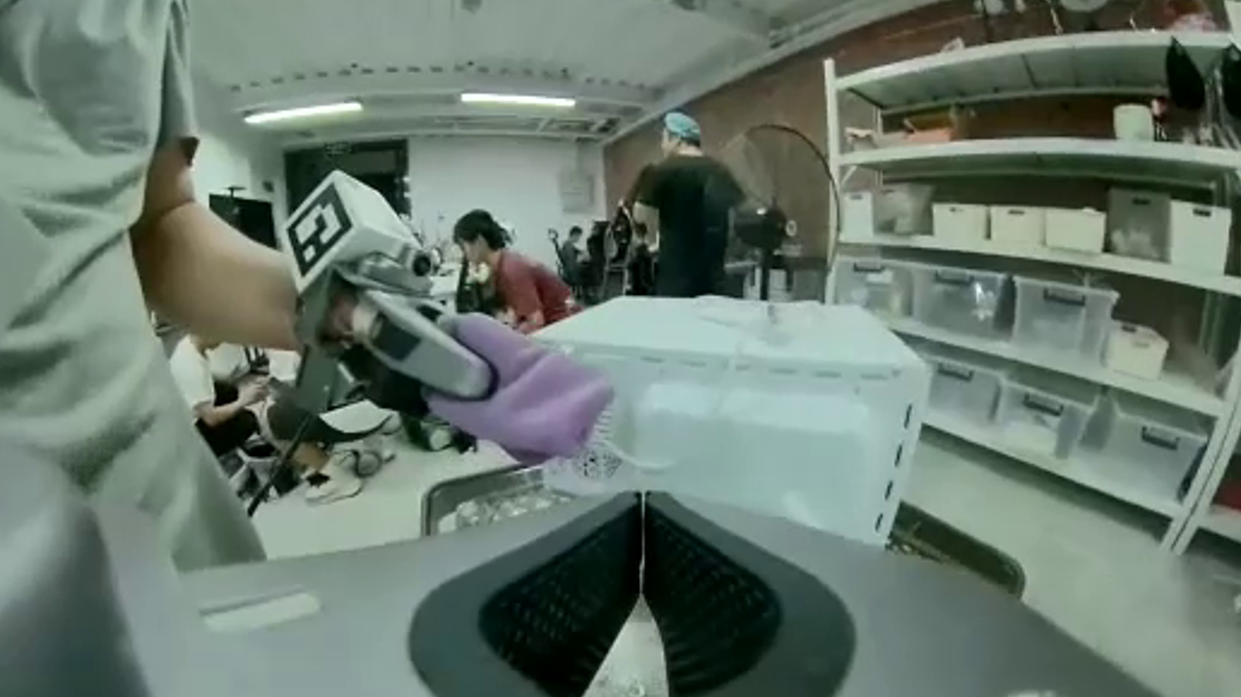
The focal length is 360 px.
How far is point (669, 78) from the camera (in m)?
3.875
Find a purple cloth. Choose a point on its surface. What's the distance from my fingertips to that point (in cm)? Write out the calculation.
Where the fingertips would meet: pixel (626, 486), depth ≈ 10.7 cm
Purple cloth: pixel (542, 412), depth ≈ 19.2 cm
Ahead = object depth - fingertip depth = 19.2 - 10.7 = 8.5 cm
Right of the fingertips ≈ -5.2 cm
Down from the fingertips ≈ 0.0 cm
Straight-line distance = √(ahead² + right² + down²) = √(8.5² + (-5.2)² + 0.0²) = 10.0 cm
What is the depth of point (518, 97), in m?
3.464
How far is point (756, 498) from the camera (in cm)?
35.1
